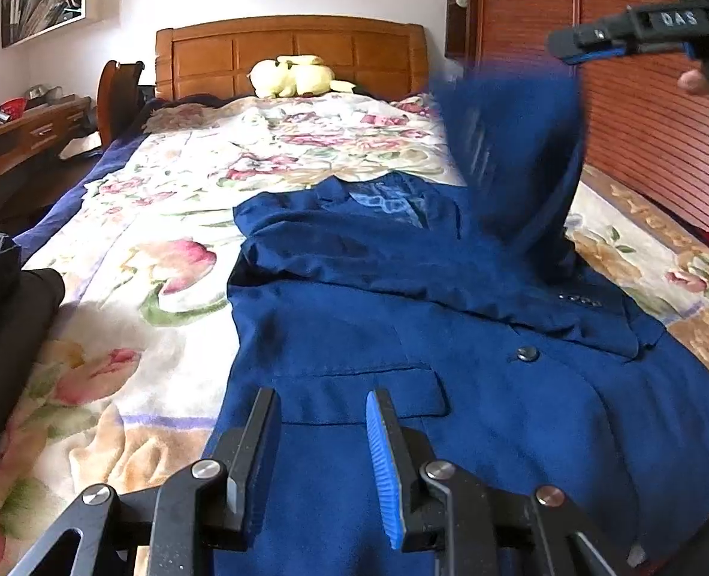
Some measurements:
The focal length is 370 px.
[request] Along the viewing direction, how far away is pixel [448, 335]?
[reply] 31.0 cm from the camera.
[request] How far off is pixel [14, 204] from whoever took this picture?
[reply] Depth: 91.0 cm.
[request] Compared with pixel [63, 533], is pixel [376, 53] farther from the camera?
[reply] yes
[request] Straight-line distance, pixel [448, 335] to pixel [63, 121]?
[reply] Straight line: 186.3 cm.
